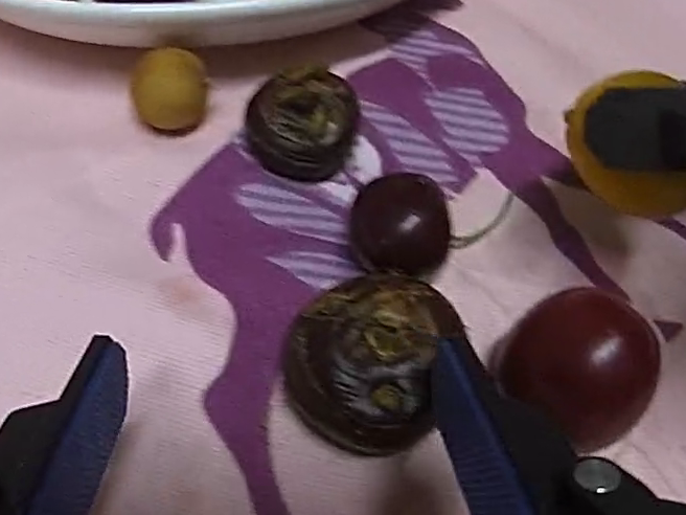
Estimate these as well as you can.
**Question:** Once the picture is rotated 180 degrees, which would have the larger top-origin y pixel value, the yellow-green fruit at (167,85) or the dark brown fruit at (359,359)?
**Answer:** The yellow-green fruit.

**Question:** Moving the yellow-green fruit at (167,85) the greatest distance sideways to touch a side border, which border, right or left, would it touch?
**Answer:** Right.

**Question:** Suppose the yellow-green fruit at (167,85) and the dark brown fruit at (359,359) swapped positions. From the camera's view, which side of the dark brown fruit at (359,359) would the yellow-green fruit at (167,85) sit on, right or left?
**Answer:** Right.

